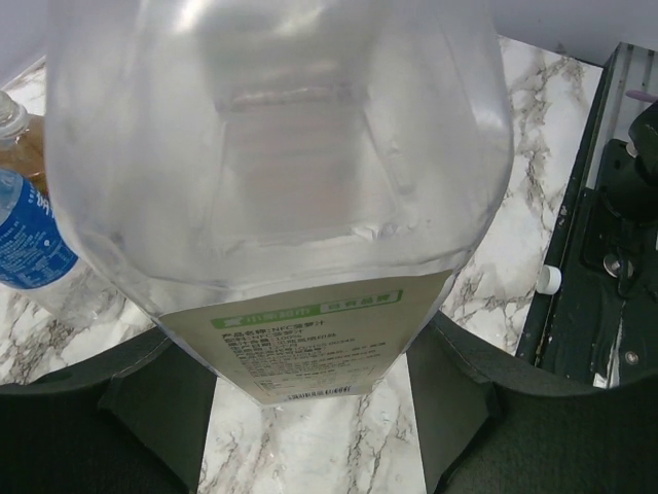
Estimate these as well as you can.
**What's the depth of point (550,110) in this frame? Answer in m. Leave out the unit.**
0.543

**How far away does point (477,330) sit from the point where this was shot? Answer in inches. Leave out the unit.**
15.6

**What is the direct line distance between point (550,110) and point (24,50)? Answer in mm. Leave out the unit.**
732

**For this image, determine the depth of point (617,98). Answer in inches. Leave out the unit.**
21.8

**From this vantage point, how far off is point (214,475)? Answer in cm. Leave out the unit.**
33.1

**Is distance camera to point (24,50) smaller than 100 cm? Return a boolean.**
true

